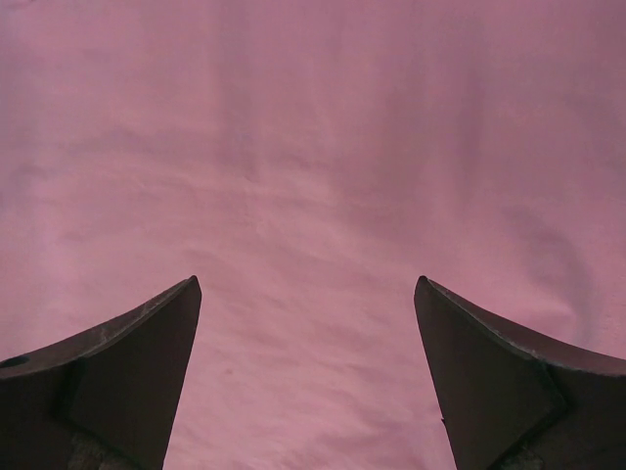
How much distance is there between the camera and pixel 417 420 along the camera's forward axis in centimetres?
26.5

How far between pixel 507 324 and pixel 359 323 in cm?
16.7

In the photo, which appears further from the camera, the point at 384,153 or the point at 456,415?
the point at 384,153

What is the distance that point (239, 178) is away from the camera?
0.836 ft

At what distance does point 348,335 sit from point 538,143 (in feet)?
0.538

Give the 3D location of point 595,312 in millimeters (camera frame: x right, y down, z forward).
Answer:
(165, 45, 220)

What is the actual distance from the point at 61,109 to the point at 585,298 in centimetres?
37.0

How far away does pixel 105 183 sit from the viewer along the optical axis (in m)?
0.282

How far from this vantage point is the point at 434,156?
0.222m

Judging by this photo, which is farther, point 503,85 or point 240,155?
point 240,155

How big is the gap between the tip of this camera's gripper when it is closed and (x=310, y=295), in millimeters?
115

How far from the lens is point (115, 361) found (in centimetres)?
8.6

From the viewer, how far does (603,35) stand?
189 mm

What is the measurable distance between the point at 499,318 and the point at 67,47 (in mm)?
313

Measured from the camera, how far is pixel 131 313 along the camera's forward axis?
0.356 feet

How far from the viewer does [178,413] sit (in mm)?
319

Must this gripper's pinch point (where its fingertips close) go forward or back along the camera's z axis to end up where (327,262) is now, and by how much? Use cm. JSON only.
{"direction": "forward", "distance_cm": 10.5}

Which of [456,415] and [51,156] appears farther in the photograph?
[51,156]

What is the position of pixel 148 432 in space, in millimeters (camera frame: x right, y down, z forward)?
(-44, 53, 102)

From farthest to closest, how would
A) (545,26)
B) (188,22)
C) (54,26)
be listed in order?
(54,26)
(188,22)
(545,26)

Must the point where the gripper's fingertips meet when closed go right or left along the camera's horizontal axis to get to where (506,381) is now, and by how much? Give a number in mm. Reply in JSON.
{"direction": "right", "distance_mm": 43}

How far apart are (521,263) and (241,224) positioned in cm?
17.8

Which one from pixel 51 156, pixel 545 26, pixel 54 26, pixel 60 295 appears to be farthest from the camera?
pixel 60 295

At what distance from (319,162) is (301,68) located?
0.185 ft

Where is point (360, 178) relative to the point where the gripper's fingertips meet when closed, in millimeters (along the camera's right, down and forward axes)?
(32, -56, 86)

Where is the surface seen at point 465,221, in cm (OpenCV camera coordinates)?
(9.1, -0.8, 22.6)

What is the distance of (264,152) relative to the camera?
0.808 feet
